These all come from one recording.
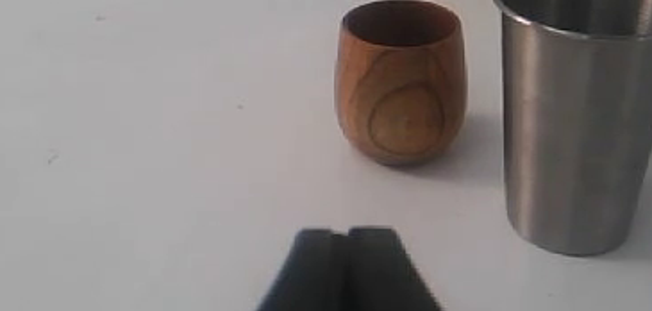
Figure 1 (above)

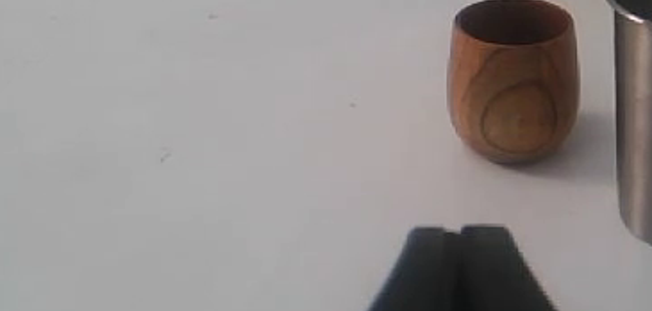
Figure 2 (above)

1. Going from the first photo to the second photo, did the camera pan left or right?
left
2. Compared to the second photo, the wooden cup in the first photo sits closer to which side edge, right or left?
left
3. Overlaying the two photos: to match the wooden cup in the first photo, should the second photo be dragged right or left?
left
